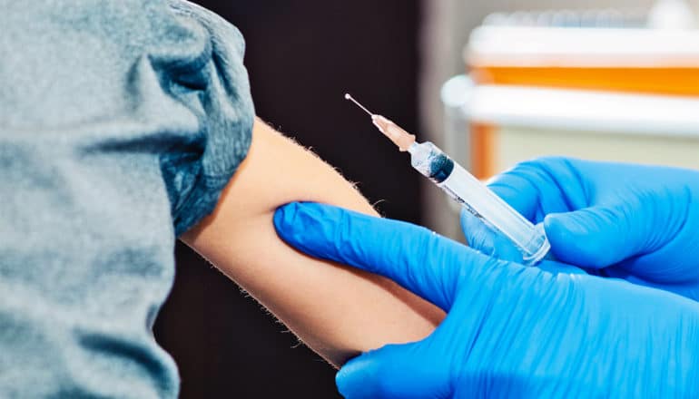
The depth of the syringe located at (x=467, y=190) is 47.7 cm.
